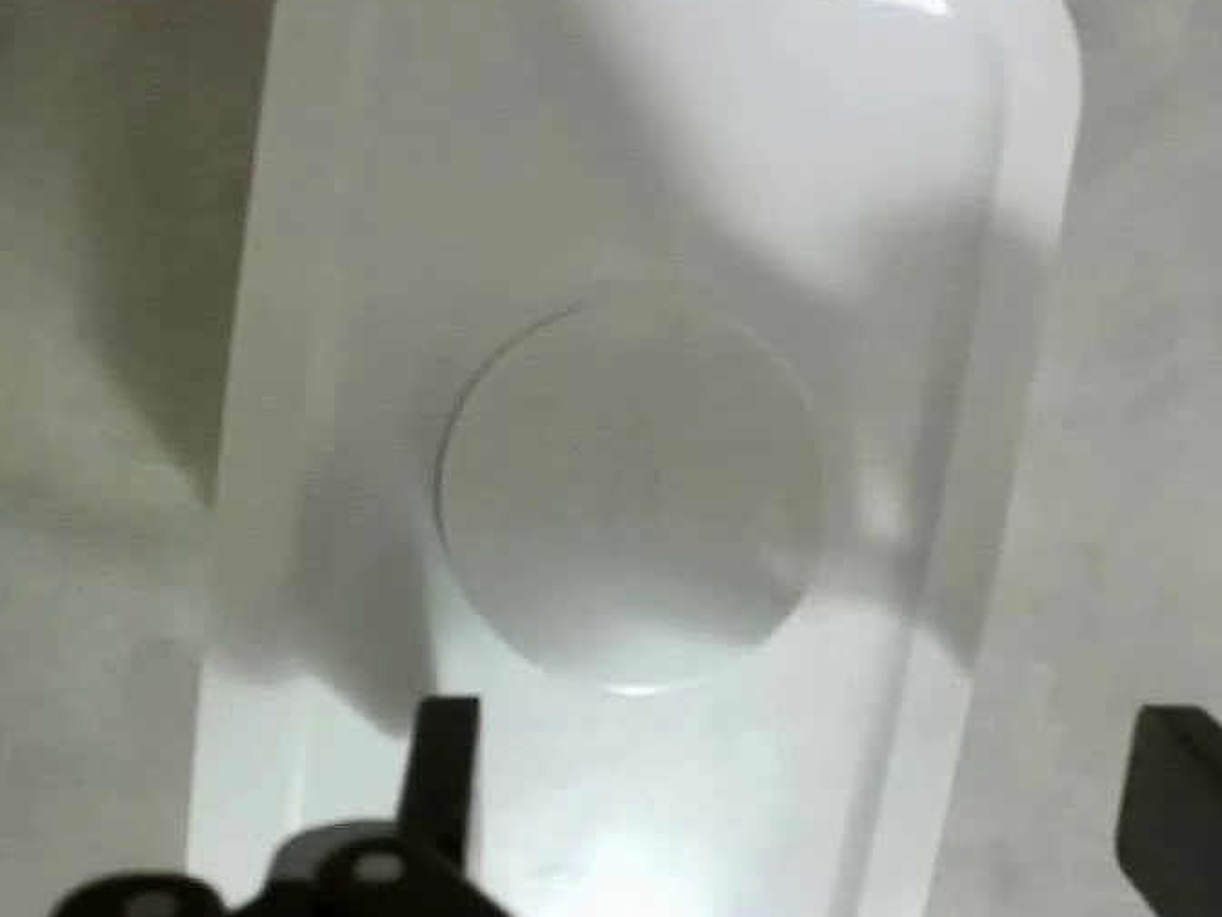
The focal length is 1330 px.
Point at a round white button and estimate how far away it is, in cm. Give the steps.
Position in the image: (631, 493)
Edges: (458, 582), (808, 401)
Apparent size = √((808 − 458)² + (582 − 401)²) = 394 px
Physical size ≈ 5.3 cm
Distance from the camera = focal length × physical size / apparent size = 1330 × 5.3 / 394 = 17.9 cm
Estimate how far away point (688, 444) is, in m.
0.178
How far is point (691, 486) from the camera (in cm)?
17.9
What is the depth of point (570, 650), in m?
0.182
